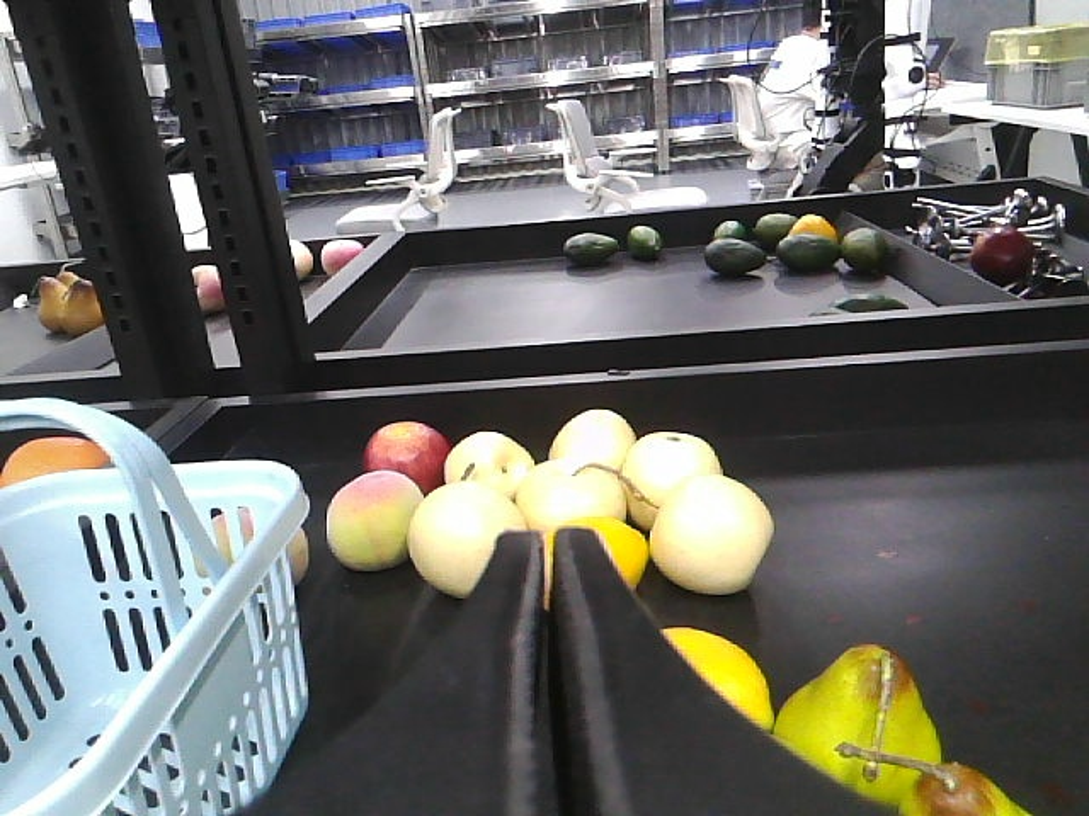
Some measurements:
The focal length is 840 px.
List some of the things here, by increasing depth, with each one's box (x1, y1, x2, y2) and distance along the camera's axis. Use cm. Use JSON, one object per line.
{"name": "green yellow pear", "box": [773, 644, 941, 808], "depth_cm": 38.1}
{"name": "light blue plastic basket", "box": [0, 398, 308, 816], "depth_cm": 53.5}
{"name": "pale yellow apple", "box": [650, 476, 774, 595], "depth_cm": 55.2}
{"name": "pale yellow apple", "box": [408, 481, 526, 598], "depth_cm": 57.6}
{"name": "pale yellow apple", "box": [516, 459, 626, 532], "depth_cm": 61.6}
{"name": "pale yellow apple", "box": [621, 432, 721, 530], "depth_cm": 64.0}
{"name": "pale yellow apple", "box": [444, 430, 534, 498], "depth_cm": 67.7}
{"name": "pale yellow apple", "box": [548, 408, 636, 469], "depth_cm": 69.5}
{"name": "red apple", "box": [362, 420, 451, 495], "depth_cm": 72.0}
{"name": "red apple", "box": [970, 226, 1035, 286], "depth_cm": 112.6}
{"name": "green avocado", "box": [776, 233, 841, 272], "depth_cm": 130.7}
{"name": "green avocado", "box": [704, 238, 767, 277], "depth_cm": 131.9}
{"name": "yellow lemon", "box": [790, 214, 839, 241], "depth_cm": 135.7}
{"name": "brown pear", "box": [61, 279, 104, 337], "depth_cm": 136.8}
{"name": "brown pear", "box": [36, 275, 68, 332], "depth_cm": 140.7}
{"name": "green avocado", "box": [563, 233, 619, 267], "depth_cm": 146.8}

